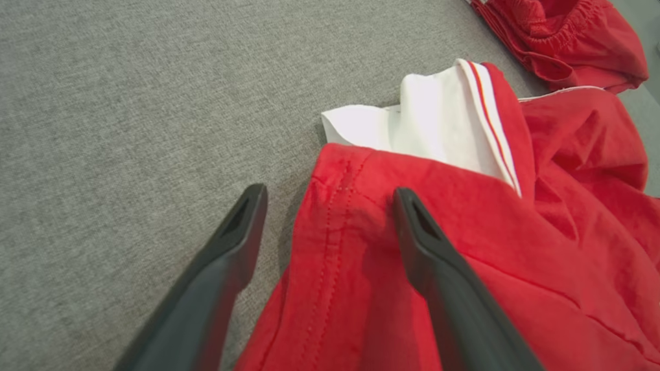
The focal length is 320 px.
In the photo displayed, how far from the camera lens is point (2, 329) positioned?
0.262 ft

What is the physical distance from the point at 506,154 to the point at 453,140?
2.3 centimetres

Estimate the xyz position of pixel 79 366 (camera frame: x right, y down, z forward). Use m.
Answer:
(-0.070, 0.051, 0.084)

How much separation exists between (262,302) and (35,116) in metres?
0.10

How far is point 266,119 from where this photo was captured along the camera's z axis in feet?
0.44

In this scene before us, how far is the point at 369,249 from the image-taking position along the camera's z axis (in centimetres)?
11.5

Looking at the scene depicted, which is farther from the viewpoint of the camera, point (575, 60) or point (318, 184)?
point (575, 60)

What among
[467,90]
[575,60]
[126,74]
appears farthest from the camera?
[575,60]

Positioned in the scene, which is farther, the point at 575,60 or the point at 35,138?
the point at 575,60

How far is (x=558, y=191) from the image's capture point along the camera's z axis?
157 mm

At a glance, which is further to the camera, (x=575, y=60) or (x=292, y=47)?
(x=575, y=60)

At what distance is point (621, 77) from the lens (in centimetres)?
23.3

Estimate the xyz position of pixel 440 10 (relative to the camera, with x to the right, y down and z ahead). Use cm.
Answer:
(7.8, -12.3, 22.3)

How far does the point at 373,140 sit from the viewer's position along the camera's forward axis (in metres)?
0.14

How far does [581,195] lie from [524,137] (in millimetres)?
48

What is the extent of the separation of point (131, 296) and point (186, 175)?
4.3 centimetres

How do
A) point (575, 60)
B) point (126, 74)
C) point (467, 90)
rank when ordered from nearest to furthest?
point (126, 74) < point (467, 90) < point (575, 60)

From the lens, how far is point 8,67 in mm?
102

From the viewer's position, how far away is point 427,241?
87 mm

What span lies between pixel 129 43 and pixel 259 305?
0.12 metres

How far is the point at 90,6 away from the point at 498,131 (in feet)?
0.59

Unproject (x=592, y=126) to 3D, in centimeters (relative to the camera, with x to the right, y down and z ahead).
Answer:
(13.0, -2.9, 15.6)

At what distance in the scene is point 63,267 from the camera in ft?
0.30
